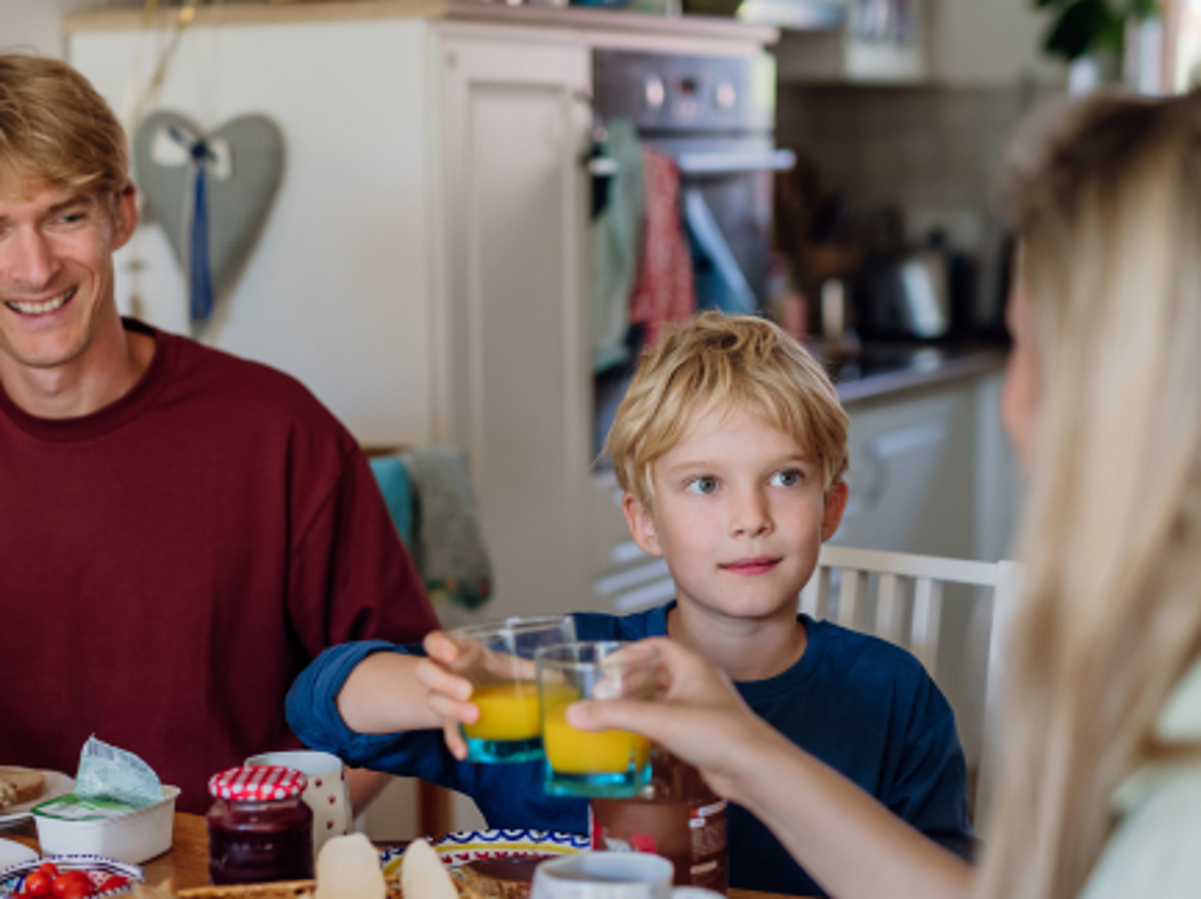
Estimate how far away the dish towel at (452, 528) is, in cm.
268.0
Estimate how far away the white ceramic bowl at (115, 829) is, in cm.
135.7
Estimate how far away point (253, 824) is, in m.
1.198
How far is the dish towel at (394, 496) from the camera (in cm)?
259.8
